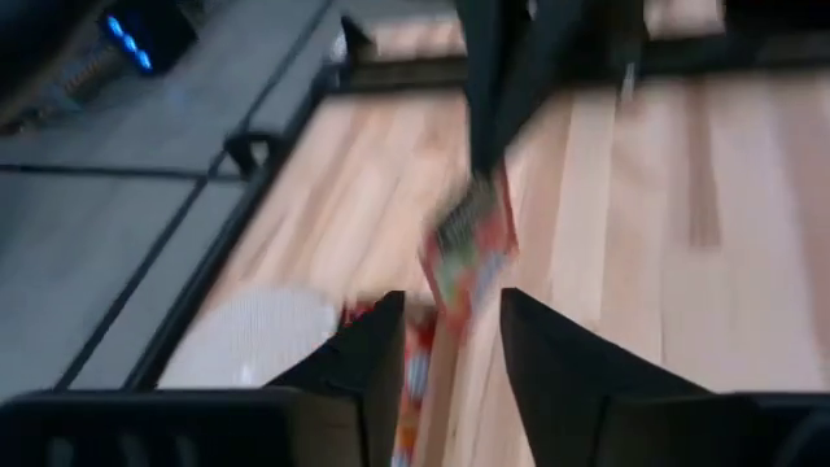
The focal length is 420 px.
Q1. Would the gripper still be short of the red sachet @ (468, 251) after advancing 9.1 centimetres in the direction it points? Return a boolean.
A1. False

